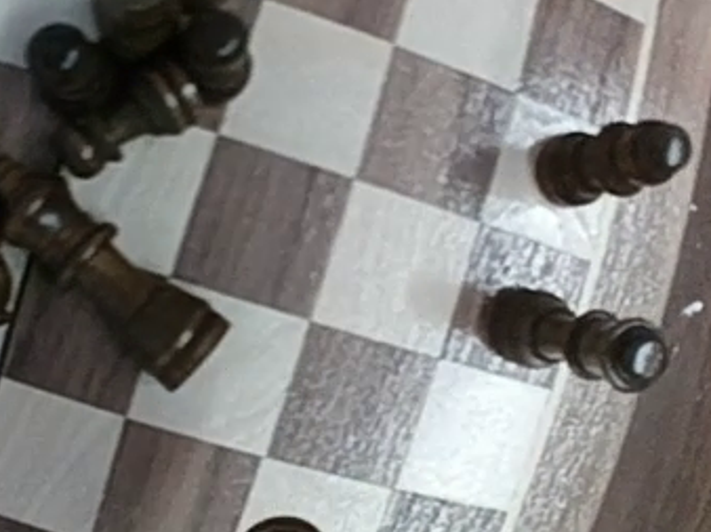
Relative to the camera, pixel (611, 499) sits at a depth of 193 millimeters.
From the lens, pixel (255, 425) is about 144 millimeters away.
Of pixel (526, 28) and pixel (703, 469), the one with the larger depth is pixel (703, 469).
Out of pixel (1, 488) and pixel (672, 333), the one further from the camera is pixel (672, 333).
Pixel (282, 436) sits 145 millimeters from the camera.
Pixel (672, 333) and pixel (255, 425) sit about 125 millimeters from each other.
